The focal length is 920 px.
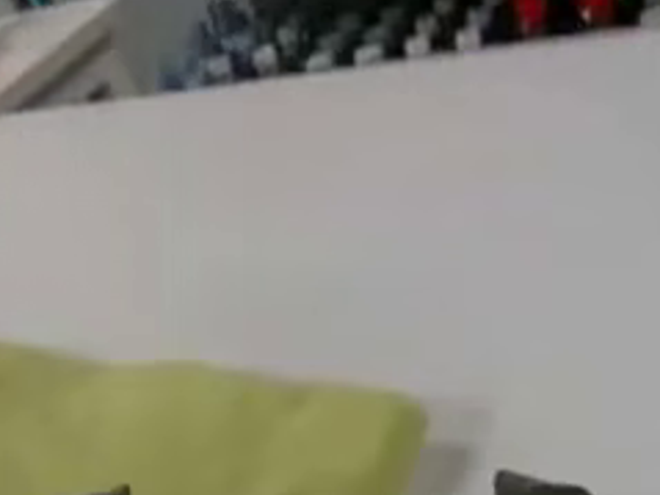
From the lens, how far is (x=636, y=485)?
0.942 feet

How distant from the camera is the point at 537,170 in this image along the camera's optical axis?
45.0 centimetres

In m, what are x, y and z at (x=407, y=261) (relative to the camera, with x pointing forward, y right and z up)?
(0.424, 0.035, -0.007)

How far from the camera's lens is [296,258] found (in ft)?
1.50

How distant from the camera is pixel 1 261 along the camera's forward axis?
0.56 metres

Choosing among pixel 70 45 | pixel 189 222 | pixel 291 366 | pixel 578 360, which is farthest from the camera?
pixel 70 45

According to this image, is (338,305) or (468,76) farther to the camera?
(468,76)

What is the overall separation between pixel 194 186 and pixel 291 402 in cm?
22.5

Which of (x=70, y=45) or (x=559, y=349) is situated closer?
(x=559, y=349)

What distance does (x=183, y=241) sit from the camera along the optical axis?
0.51 metres

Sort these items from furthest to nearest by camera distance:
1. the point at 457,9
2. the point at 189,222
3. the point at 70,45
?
the point at 457,9 > the point at 70,45 > the point at 189,222

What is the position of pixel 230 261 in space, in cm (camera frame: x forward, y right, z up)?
(47.3, -5.2, -0.8)

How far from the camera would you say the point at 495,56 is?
1.834 ft

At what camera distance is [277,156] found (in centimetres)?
54.9

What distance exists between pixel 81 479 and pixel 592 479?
198mm

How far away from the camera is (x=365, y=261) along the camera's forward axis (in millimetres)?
434

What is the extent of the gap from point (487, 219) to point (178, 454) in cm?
17.9

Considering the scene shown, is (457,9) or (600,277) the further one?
(457,9)

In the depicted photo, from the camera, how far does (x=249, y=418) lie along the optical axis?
0.36 m

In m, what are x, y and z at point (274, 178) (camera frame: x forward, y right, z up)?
(0.530, -0.032, 0.039)

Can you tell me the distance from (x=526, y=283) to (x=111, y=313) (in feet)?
0.70

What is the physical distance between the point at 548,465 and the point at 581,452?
0.01 meters

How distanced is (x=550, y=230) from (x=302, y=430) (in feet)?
0.47
